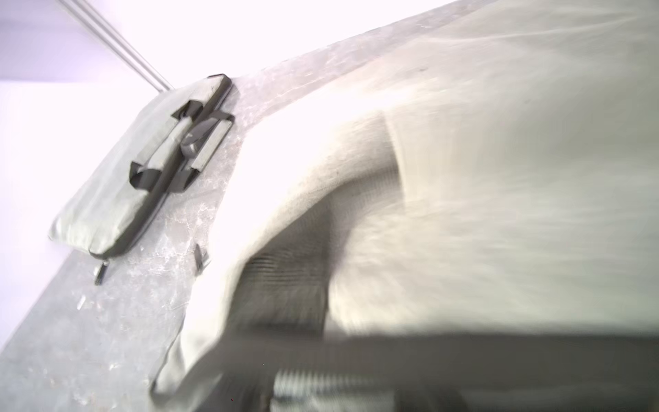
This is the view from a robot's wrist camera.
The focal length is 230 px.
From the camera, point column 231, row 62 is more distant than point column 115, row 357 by 28 centimetres.
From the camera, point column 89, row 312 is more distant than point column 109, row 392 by 8 centimetres.
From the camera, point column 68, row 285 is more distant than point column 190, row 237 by 8 centimetres.
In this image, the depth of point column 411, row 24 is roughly 33 centimetres.
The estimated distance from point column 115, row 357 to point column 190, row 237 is 14 centimetres.
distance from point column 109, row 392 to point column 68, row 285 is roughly 26 centimetres
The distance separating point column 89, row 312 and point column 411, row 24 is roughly 60 centimetres.
